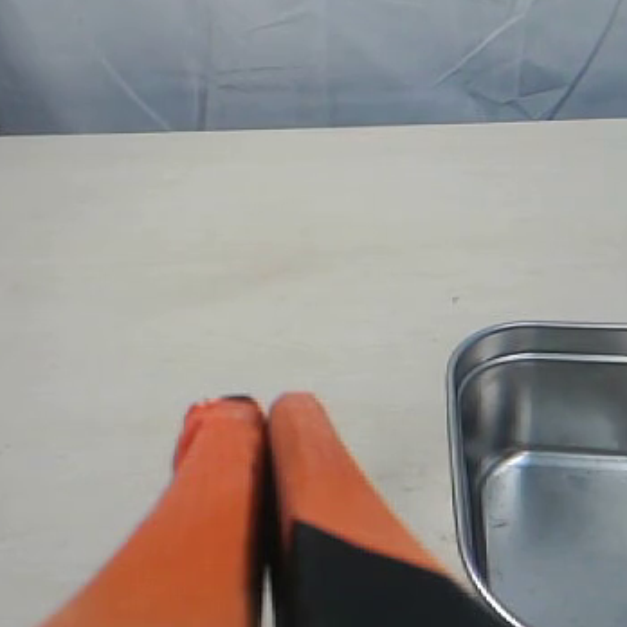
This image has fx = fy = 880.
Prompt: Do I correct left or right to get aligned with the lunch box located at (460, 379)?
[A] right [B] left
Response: A

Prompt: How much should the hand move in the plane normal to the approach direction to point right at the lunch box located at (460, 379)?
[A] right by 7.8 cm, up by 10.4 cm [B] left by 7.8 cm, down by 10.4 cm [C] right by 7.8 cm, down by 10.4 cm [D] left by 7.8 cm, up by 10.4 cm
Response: C

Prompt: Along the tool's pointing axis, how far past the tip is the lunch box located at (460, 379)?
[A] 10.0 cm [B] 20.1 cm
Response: B

